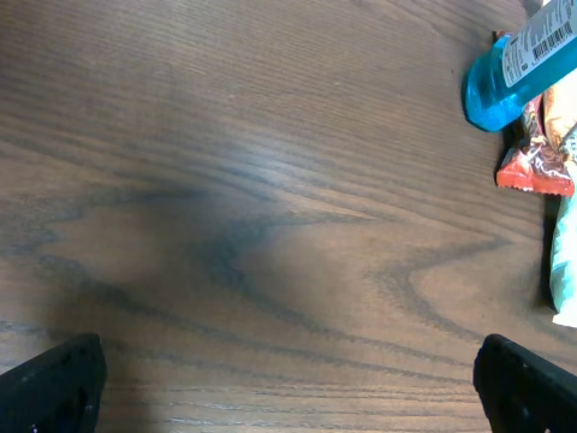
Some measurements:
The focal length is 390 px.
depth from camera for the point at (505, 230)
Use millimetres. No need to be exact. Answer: 284 millimetres
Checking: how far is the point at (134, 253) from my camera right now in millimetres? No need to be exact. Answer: 192 millimetres
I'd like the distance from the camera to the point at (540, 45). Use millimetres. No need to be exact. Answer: 256 millimetres
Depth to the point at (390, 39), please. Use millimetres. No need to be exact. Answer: 309 millimetres
